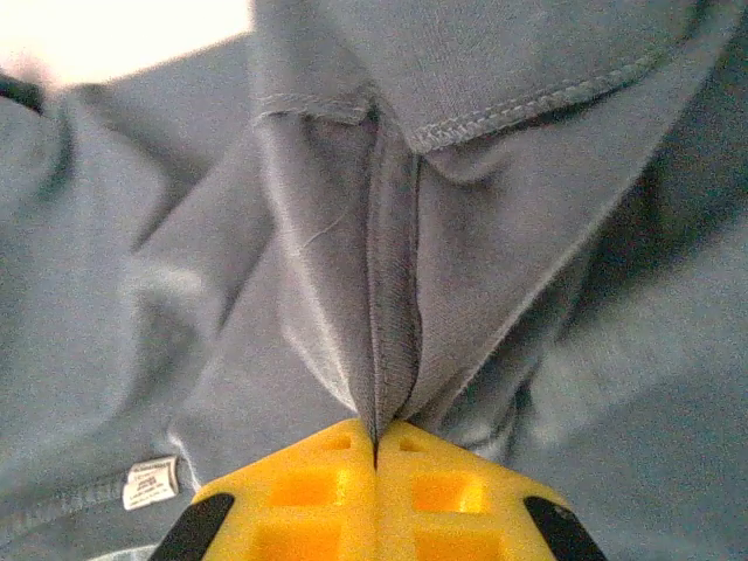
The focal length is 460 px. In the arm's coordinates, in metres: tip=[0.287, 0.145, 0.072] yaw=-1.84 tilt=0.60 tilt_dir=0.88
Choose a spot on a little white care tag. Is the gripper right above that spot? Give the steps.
Little white care tag: at (152, 484)
Where the gripper would land: (414, 411)
Gap right in the picture ~ -0.123 m
Gap up in the picture ~ -0.073 m
Picture right, in the arm's axes = (cos(yaw), sin(yaw)) = (cos(-1.84), sin(-1.84)) = (-0.266, -0.964)
Picture up, in the arm's axes = (-sin(yaw), cos(yaw)) = (0.964, -0.266)
Move = gap right * picture right + gap up * picture up = -0.123 * (-0.266, -0.964) + (-0.073) * (0.964, -0.266) = (-0.038, 0.138) m
Goal = tip + move = (0.287, 0.145) + (-0.038, 0.138) = (0.249, 0.283) m
Distance to move = sqrt((-0.038)**2 + 0.138**2) = 0.143 m
Lined up (within 0.02 m)? 0.143 >= 0.02, so no
